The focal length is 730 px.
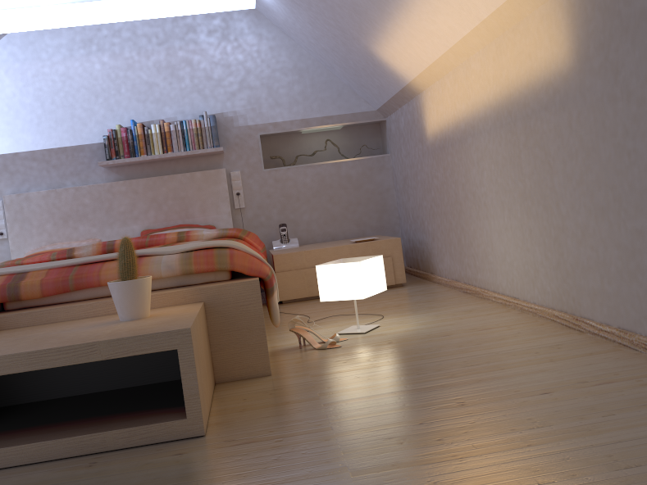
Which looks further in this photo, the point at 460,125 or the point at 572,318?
the point at 460,125

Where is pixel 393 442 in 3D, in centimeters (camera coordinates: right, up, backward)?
(17, -48, -177)

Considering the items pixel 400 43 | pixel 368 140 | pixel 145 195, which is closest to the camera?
pixel 400 43

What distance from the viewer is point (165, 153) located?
5.42 m

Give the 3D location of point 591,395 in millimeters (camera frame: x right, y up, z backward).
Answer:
(710, -405, -1932)

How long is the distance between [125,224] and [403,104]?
7.40 feet

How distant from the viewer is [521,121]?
3068mm

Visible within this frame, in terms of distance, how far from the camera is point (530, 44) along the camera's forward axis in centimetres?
286

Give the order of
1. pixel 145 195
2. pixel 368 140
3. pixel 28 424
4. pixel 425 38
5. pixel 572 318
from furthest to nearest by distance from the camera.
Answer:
pixel 368 140 → pixel 145 195 → pixel 425 38 → pixel 572 318 → pixel 28 424

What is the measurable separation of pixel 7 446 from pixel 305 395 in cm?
87

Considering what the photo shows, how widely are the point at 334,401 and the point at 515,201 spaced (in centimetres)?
150

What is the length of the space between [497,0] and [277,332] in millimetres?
1865

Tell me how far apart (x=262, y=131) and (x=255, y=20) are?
869mm

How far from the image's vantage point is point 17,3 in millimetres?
5332

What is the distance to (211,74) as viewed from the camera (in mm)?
5610

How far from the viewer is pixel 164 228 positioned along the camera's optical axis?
5.45 meters

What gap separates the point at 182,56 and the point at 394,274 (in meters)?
2.38

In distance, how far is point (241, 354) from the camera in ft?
8.78

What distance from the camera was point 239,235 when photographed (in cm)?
457

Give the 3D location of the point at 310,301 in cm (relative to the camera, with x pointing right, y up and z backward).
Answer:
(-9, -38, -475)

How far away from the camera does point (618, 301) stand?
8.06 feet

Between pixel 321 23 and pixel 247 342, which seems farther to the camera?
pixel 321 23
